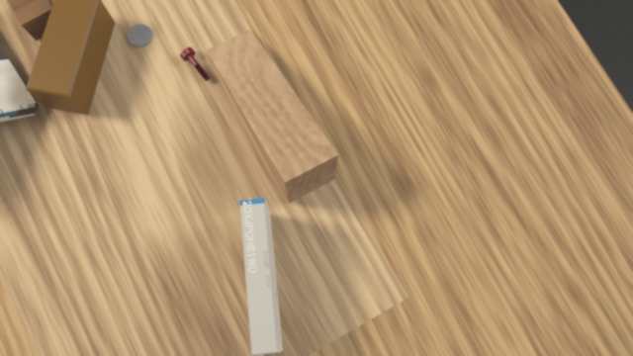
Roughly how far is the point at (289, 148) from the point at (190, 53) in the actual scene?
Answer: 13.6 cm
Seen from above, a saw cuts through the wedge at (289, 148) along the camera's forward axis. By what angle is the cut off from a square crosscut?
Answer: 62 deg
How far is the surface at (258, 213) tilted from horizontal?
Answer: 0 deg
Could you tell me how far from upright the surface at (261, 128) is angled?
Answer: 65 deg
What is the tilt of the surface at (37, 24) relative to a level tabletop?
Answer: 90 deg
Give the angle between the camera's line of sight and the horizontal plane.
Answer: 76 deg
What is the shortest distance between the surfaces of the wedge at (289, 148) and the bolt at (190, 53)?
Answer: 0.8 cm
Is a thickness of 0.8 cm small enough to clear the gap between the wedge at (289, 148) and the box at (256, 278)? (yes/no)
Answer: yes
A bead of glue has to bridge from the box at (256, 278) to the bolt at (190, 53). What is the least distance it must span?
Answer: 11.6 cm
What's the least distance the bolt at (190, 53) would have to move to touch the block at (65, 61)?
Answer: 6.2 cm
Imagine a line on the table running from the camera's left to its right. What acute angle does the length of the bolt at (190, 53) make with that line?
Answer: 52 deg
